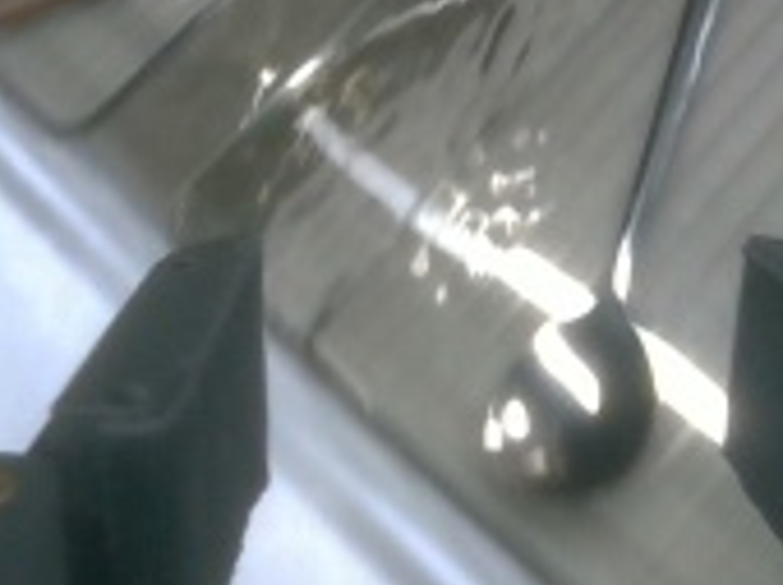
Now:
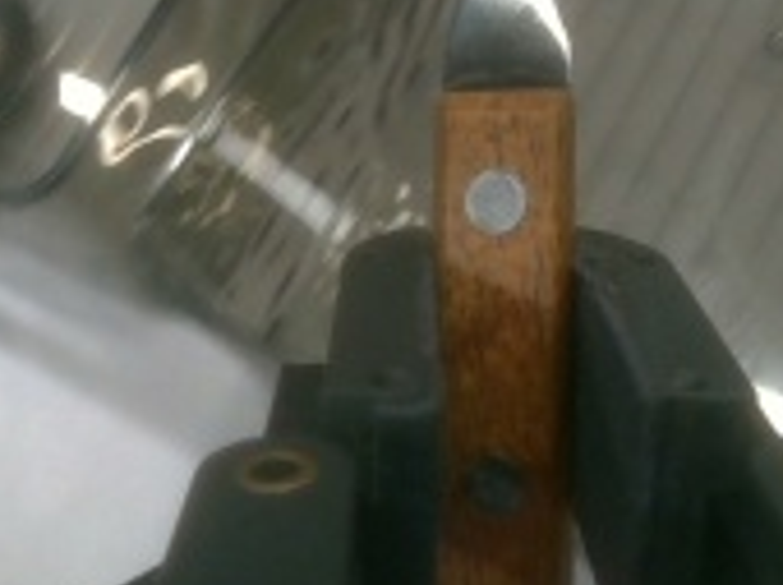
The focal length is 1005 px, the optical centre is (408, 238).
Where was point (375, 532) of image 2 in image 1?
on the gripper
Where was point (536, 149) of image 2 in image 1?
moved
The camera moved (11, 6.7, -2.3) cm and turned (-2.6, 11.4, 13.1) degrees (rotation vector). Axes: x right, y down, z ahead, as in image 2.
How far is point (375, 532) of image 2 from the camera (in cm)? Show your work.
Same point in image 1: it moves with the camera, so can't triangulate
Depth ≈ 7.4 cm
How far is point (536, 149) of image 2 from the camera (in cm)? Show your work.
Same point in image 1: it moved, so can't triangulate
Depth ≈ 9.3 cm
